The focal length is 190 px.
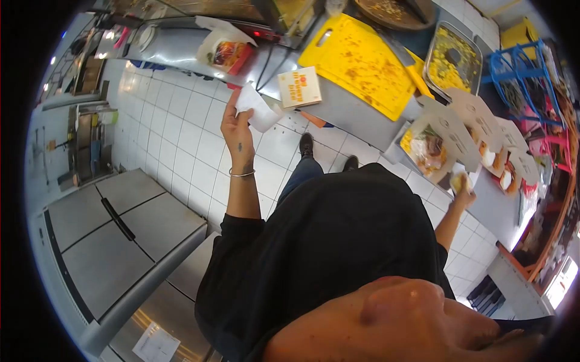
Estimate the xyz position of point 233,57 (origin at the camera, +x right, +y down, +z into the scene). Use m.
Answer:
(-0.248, -0.395, 0.462)

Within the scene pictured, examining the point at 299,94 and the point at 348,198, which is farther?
the point at 299,94

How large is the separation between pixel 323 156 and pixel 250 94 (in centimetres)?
110.1

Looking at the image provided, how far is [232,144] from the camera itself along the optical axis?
32.4cm

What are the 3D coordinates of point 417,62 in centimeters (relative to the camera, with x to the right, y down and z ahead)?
(33.4, -36.6, 41.9)

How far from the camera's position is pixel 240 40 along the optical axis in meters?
0.45

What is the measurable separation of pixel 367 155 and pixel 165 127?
213.9 cm

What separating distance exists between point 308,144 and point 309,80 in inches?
35.47

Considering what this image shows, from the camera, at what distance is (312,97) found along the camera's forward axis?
0.47 metres

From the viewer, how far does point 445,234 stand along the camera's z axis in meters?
0.39

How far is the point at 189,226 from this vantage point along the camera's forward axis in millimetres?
1472

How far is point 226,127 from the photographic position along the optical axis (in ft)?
1.06

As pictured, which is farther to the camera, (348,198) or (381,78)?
(381,78)

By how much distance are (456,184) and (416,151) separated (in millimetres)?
192

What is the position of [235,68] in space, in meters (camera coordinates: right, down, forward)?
(-0.257, -0.383, 0.514)

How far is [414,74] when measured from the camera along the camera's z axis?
1.380 feet

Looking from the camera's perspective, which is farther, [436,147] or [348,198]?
[436,147]

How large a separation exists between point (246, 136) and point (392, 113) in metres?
0.41

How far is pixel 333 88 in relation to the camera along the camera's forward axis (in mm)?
498

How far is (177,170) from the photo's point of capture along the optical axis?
168.5 cm

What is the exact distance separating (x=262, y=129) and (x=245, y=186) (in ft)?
0.41
